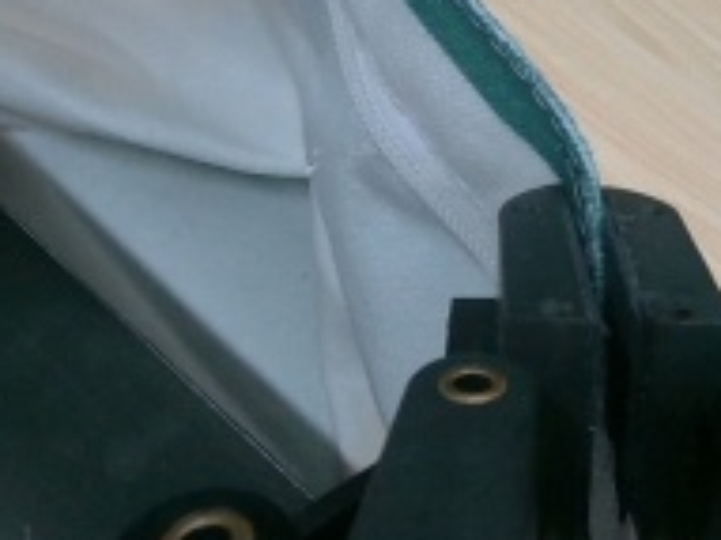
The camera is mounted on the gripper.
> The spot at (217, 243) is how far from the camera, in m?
0.242 m
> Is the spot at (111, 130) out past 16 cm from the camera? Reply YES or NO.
YES
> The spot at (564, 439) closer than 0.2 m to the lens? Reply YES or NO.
YES
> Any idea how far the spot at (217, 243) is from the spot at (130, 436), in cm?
8.9 cm
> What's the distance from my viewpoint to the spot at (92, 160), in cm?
25.3 cm
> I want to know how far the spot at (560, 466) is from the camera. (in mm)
78 mm
